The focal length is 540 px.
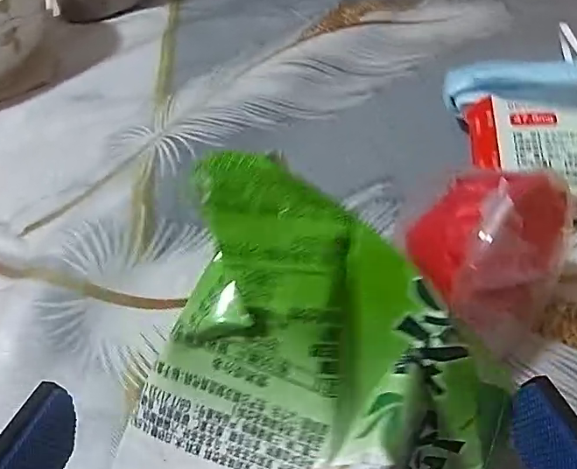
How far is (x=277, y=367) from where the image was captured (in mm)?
94

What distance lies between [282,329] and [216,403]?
1.8 cm

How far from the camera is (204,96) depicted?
244 mm

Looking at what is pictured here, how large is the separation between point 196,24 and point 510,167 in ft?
0.690

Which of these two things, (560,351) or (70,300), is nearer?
(560,351)

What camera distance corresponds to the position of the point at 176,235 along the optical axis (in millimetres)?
185

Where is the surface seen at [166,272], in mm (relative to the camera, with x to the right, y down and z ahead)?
(-40, 12, 174)

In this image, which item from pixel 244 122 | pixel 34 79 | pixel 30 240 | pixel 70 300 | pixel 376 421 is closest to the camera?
pixel 376 421

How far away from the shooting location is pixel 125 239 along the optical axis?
7.27 inches

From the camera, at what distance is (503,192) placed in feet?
0.409

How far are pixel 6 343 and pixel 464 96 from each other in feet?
0.631

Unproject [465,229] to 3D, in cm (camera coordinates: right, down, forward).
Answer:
(4.3, -0.1, 12.6)

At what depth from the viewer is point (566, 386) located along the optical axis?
13.7 cm

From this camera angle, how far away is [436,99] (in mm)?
233

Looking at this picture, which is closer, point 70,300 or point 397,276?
point 397,276

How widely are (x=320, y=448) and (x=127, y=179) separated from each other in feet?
0.491

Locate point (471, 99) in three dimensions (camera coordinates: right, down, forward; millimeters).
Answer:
(72, -53, 200)

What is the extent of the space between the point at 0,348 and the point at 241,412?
0.107 meters

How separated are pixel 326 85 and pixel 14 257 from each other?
15.3cm

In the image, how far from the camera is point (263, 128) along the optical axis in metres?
0.221

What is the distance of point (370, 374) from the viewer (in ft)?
0.308

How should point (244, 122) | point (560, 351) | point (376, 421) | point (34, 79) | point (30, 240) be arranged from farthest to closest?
point (34, 79)
point (244, 122)
point (30, 240)
point (560, 351)
point (376, 421)

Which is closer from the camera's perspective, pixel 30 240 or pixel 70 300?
pixel 70 300
